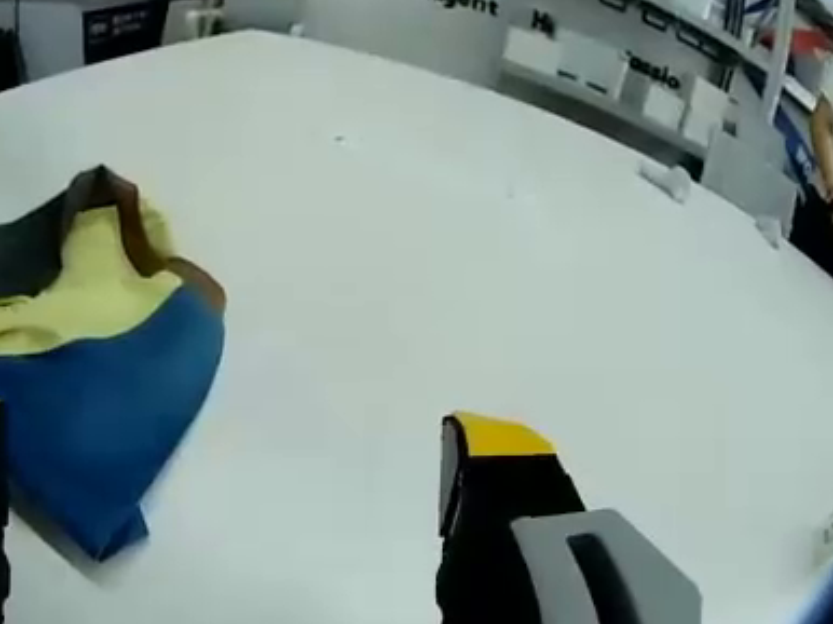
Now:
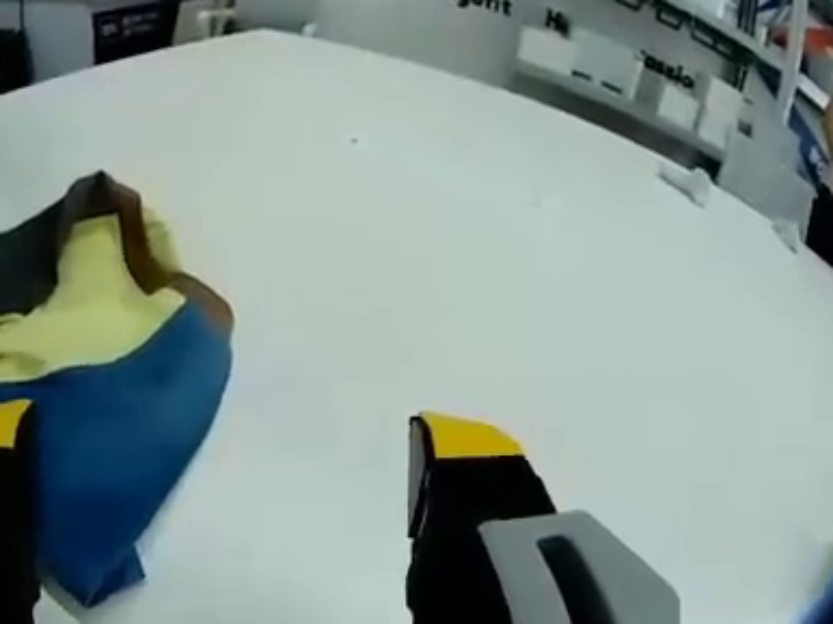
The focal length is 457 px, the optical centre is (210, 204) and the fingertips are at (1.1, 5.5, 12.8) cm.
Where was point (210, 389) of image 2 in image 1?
[205, 364]
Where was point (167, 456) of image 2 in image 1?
[165, 426]
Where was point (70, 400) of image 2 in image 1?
[75, 372]
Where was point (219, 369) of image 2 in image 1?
[214, 345]
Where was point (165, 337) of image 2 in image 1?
[163, 316]
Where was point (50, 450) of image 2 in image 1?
[54, 422]
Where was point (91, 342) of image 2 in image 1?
[97, 318]
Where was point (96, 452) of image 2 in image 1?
[99, 420]
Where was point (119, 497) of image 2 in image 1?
[121, 463]
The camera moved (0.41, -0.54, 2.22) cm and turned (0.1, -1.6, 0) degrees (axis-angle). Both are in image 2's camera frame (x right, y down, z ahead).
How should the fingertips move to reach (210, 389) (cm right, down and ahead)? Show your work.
Same point in image 1: (205, 364)
Lens distortion: too large to triangulate
Estimated depth ≈ 21.2 cm
Right of the camera ≈ 0.0 cm
Down from the camera ≈ 9.1 cm
Offset = (right, down, depth) − fingertips = (0.0, 9.1, 21.2) − (1.1, 5.5, 12.8) = (-1.1, 3.6, 8.4) cm
Between the fingers? no
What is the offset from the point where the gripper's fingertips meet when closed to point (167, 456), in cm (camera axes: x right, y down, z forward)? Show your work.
Same point in image 1: (165, 426)
Lens distortion: too large to triangulate
Estimated depth ≈ 17.8 cm
Right of the camera ≈ -1.9 cm
Down from the camera ≈ 11.1 cm
Offset = (right, down, depth) − fingertips = (-1.9, 11.1, 17.8) − (1.1, 5.5, 12.8) = (-3.0, 5.6, 5.0) cm
Between the fingers? no
